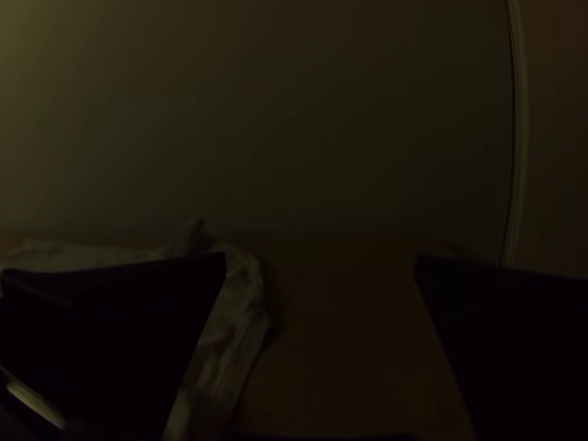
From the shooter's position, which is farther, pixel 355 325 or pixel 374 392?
pixel 355 325

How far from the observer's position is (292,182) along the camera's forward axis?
22.85 inches

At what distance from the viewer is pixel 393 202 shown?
589 millimetres

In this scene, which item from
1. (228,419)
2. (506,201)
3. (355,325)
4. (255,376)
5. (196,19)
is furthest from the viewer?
(506,201)

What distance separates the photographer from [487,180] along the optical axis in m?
0.574

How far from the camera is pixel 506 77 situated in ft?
1.647

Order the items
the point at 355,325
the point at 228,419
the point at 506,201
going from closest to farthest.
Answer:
the point at 228,419, the point at 355,325, the point at 506,201

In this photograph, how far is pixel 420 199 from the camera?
58.7 cm

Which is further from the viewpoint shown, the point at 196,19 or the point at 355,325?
the point at 196,19

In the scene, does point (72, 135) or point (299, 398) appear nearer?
point (299, 398)

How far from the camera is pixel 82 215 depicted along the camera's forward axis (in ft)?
2.013

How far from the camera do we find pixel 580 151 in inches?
16.89

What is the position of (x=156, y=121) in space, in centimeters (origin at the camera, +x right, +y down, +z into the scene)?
(-28.4, -19.3, 55.2)

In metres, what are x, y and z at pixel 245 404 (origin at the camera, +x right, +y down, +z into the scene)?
(-0.043, 0.155, 0.219)

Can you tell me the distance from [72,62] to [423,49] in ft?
2.630

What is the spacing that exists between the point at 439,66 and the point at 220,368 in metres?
0.627

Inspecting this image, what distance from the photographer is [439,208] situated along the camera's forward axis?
1.941 feet

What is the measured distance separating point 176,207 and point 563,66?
919mm

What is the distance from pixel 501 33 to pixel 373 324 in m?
0.674

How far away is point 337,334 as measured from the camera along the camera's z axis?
1.006 feet

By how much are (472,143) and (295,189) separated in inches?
15.31

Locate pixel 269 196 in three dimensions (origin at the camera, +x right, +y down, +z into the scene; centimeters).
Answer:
(-4.8, -4.6, 58.9)

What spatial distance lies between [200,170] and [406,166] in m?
0.409
